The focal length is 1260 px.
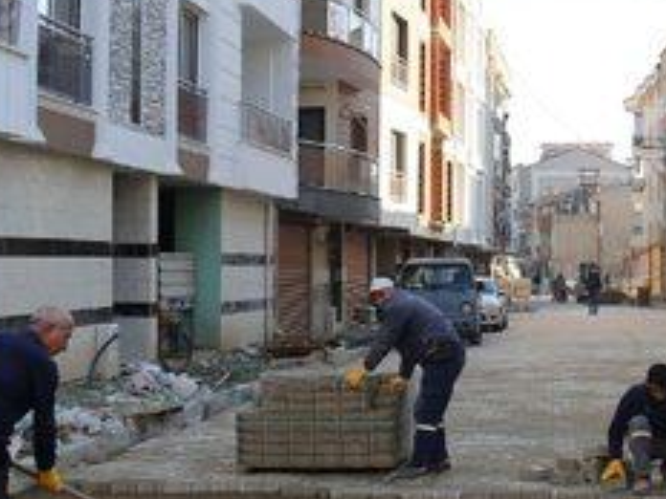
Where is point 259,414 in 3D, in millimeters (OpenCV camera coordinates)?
(-532, 1246, 9726)

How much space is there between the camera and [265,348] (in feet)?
67.0

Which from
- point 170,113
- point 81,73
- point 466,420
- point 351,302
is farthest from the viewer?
point 351,302

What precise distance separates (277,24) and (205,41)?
2998 mm

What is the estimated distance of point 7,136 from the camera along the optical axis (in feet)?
43.5

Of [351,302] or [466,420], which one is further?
[351,302]

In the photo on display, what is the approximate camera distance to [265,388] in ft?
31.6

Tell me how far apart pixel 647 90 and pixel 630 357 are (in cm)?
5451

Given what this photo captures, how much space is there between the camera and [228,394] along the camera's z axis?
1522 cm

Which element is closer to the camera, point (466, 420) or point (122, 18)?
point (466, 420)

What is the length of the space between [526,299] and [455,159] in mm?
11556

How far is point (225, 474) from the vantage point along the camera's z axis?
382 inches

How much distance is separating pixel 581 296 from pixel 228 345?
149ft

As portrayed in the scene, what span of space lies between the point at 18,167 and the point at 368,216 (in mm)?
15529

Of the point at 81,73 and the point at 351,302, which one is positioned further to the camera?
the point at 351,302

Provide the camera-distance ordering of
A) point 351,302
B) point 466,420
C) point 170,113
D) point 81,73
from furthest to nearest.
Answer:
point 351,302
point 170,113
point 81,73
point 466,420

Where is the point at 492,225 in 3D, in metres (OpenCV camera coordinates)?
(7.85, -1.21, 62.13)

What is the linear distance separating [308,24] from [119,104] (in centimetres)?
998

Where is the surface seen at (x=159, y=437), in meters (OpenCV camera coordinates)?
(-1.58, 1.76, 12.22)

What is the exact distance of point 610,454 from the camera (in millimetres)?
8840

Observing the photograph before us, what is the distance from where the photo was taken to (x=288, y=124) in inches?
956

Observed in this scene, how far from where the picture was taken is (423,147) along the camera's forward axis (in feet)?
119

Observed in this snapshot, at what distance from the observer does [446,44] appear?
40.0 meters
